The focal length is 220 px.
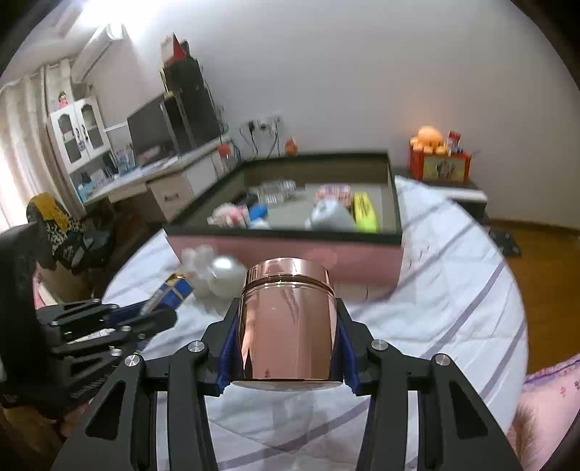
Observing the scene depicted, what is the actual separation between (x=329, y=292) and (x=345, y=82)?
1250 mm

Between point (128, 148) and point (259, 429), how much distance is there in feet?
7.43

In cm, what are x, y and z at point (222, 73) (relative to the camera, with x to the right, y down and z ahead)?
(-38.8, -106.6, 100.9)

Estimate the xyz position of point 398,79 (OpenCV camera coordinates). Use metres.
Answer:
(0.590, -0.882, 0.808)

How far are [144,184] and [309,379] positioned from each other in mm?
1315

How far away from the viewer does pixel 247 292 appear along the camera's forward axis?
3.75 inches

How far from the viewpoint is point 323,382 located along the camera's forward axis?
0.07 metres

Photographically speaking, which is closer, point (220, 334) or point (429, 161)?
point (220, 334)

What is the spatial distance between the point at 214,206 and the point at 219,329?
0.972ft

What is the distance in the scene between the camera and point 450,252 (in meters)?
0.19

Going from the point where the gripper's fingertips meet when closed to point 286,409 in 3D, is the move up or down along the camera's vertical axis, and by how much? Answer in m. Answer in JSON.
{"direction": "down", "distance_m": 0.072}

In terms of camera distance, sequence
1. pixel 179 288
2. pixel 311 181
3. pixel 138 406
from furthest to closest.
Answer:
pixel 311 181, pixel 179 288, pixel 138 406

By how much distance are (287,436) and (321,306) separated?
99mm

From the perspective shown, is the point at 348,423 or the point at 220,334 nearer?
the point at 220,334

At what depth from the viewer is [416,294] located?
17.0 cm

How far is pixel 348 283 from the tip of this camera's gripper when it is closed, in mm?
91

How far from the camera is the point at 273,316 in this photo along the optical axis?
0.08m

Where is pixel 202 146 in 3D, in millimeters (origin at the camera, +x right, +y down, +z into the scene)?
(-466, -569, 1093)

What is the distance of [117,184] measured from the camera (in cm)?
122.4

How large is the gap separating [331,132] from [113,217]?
6.990 feet

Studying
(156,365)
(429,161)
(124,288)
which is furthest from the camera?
(429,161)

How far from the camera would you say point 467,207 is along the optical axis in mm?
800

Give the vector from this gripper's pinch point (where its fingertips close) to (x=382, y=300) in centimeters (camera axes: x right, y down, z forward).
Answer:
(8.2, 0.8, 4.6)

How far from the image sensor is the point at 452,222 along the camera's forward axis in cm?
22.7

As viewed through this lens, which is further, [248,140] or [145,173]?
[248,140]

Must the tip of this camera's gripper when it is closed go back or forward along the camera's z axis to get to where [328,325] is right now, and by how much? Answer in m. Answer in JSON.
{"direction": "back", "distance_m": 0.045}

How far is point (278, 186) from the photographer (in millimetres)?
346
